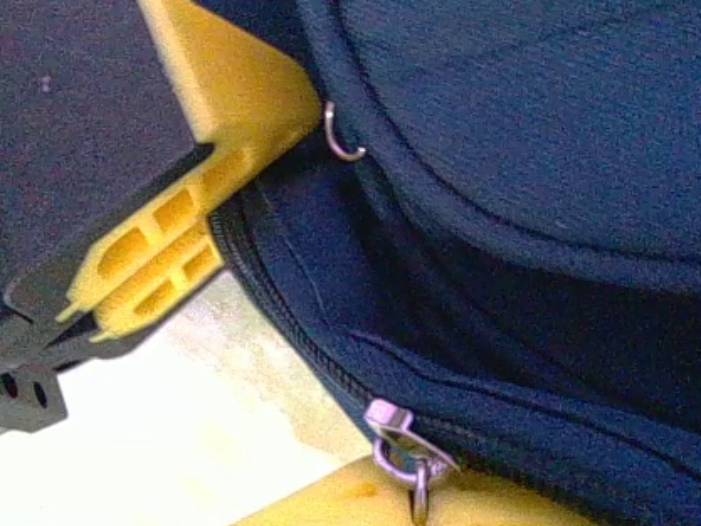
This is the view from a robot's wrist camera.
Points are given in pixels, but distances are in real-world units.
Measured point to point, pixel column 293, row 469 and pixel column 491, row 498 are 4 inches apart.
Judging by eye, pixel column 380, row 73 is 4 inches from the camera.
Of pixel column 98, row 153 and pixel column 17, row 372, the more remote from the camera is pixel column 17, row 372.
